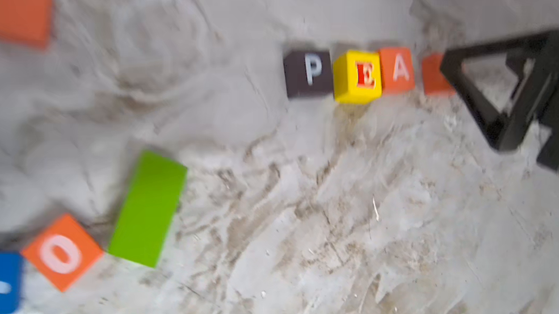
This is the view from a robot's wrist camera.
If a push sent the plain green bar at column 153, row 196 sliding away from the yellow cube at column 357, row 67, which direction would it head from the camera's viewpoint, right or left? left
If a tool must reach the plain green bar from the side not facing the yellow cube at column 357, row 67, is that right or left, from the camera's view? left
